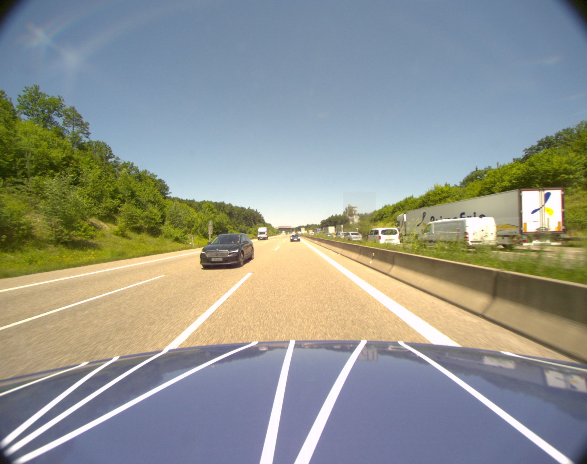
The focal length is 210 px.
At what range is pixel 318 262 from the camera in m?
11.5

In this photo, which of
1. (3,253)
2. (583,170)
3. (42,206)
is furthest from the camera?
(583,170)

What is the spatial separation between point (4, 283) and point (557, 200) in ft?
92.3

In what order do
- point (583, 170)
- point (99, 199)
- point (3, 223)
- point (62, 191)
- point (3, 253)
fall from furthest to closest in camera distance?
point (583, 170), point (99, 199), point (62, 191), point (3, 223), point (3, 253)

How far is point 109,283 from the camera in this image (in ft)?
25.8

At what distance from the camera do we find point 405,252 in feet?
27.4

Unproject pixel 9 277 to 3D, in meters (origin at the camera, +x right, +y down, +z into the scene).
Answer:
(-12.42, 1.99, 9.12)

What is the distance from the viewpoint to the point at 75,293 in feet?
21.5

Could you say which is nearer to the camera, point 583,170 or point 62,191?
point 62,191

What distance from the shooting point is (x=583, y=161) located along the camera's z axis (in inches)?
954

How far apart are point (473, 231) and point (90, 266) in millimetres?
23473

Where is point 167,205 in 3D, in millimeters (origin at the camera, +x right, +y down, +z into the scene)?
(-21402, -4494, 35817)

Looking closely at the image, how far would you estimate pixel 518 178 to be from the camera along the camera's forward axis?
94.7 ft

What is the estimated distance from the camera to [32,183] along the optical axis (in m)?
17.2

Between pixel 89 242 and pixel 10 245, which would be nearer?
pixel 10 245

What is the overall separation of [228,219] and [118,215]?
87.1ft

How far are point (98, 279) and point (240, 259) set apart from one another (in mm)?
5798

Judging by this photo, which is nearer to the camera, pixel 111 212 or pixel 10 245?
pixel 10 245

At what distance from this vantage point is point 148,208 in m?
26.8

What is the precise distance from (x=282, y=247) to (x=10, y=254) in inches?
741

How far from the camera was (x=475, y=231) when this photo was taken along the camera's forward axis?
1287 centimetres

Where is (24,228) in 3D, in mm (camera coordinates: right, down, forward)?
(-17654, -236, 13767)

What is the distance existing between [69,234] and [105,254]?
2.81m
